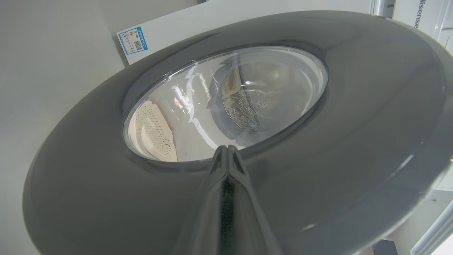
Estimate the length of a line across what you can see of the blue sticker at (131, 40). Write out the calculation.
True span ~ 7.3 cm
Edges: (128, 30), (136, 52)
Span in the image = sqrt((136 - 128)**2 + (52 - 30)**2) = 23 px
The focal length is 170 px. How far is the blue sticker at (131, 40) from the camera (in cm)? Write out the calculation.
Distance from the camera = focal length * true span / span in the image = 170 * 7.3 / 23 = 54.0 cm
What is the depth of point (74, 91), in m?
0.432
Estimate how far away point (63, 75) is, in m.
0.410
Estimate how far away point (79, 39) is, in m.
0.436
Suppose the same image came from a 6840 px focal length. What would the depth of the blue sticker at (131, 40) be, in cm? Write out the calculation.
Distance from the camera = focal length * true span / span in the image = 6840 * 7.3 / 23 = 2171.0 cm
